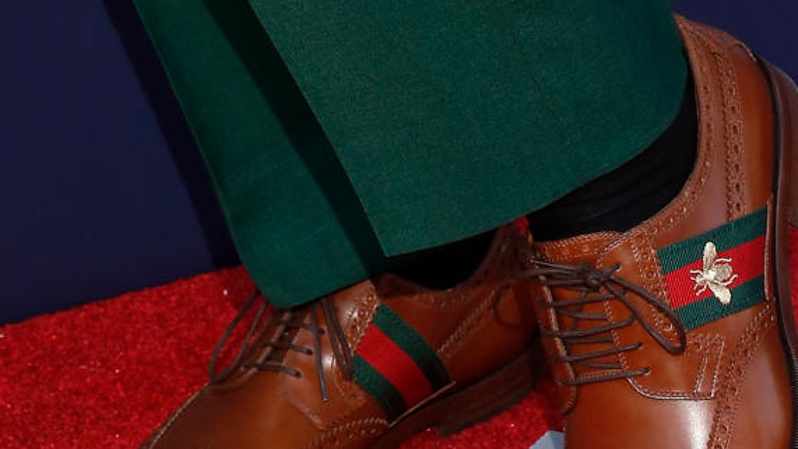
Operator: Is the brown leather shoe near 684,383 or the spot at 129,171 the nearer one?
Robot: The brown leather shoe near 684,383
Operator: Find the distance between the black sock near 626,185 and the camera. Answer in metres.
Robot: 0.809 m
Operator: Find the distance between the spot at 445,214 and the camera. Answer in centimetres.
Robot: 73.6 cm
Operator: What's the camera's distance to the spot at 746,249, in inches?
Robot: 33.0 in
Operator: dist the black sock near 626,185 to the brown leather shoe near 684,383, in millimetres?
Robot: 91 mm
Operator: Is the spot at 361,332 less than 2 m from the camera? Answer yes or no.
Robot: Yes
